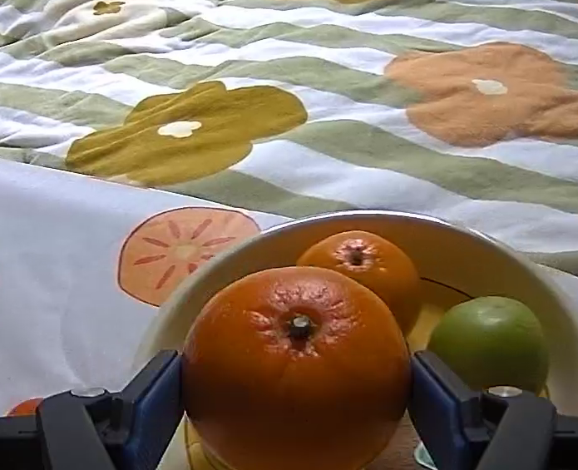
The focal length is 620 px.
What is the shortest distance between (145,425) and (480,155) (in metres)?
0.655

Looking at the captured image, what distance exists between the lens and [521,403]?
0.305ft

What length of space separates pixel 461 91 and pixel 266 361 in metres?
0.740

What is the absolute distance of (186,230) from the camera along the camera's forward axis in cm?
37.0

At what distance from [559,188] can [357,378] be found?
1.976 ft

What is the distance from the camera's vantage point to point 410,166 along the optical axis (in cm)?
68.4

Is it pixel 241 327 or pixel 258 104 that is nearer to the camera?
pixel 241 327

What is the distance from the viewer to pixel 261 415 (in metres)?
0.120

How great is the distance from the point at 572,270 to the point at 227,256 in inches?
14.92

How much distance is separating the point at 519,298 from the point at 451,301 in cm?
3.6

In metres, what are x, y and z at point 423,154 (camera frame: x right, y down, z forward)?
(0.155, -0.093, 0.699)

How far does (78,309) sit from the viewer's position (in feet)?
1.080

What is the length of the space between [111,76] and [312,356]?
89.9 cm

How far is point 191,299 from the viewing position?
28.7 centimetres

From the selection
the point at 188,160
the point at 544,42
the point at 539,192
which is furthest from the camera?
the point at 544,42

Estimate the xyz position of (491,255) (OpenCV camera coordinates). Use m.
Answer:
(0.099, 0.010, 0.291)

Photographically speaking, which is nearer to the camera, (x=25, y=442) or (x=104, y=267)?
(x=25, y=442)

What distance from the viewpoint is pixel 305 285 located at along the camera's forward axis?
0.439 feet

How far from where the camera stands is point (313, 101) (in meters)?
0.788

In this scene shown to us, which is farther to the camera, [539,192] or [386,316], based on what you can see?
[539,192]

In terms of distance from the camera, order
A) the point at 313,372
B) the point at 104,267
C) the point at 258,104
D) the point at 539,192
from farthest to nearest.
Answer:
the point at 258,104
the point at 539,192
the point at 104,267
the point at 313,372

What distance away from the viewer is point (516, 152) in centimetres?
69.7

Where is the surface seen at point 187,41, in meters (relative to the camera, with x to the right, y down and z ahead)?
(-0.170, -0.324, 0.996)
